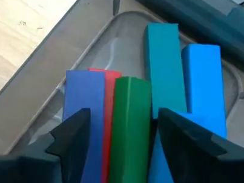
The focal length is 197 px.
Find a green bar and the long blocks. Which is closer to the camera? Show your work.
Green bar: at (131, 130), depth: about 11.0 cm
Long blocks: at (165, 68), depth: about 13.7 cm
Comparison: 11.0 < 13.7
Closer: green bar
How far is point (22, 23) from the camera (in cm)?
16.6
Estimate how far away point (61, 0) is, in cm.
17.2
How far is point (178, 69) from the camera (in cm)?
13.7
